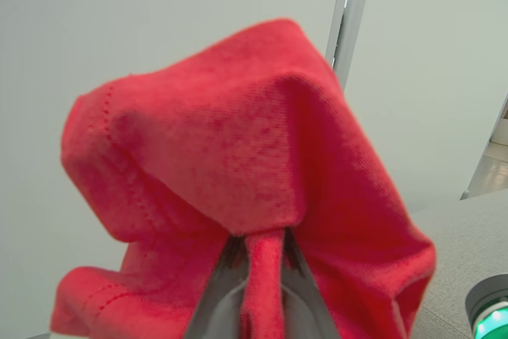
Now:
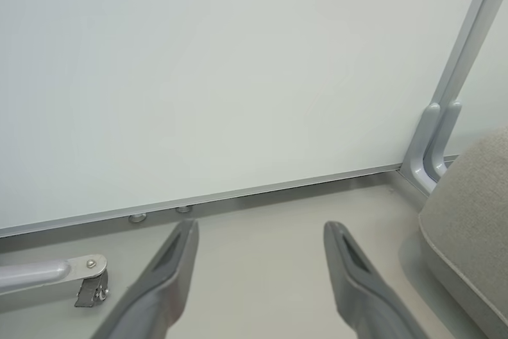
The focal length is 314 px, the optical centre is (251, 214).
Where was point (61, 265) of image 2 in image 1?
out of view
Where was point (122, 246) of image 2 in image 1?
out of view
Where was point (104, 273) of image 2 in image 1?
out of view
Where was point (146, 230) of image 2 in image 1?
out of view
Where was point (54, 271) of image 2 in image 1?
out of view
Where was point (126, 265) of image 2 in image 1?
out of view
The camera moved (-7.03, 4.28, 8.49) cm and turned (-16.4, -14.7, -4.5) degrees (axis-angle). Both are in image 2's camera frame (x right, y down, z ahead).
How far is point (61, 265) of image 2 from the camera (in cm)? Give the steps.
Match in image 1: out of view, so can't triangulate
Depth ≈ 49.8 cm
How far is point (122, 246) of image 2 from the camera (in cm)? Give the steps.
Match in image 1: out of view, so can't triangulate
Depth ≈ 64.5 cm
